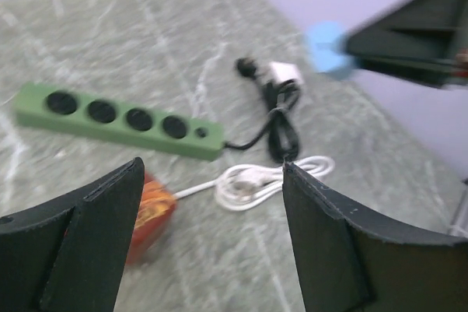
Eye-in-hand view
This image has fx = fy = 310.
The lateral offset of the small white cube adapter from the gripper fingertips is 108 millimeters right.
The gripper's remaining advance to be level with the small white cube adapter is 357 millimeters.
Compared with the jaws, the green power strip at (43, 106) is off to the left.
To be level with the green power strip, the gripper must still advance 157 millimeters.
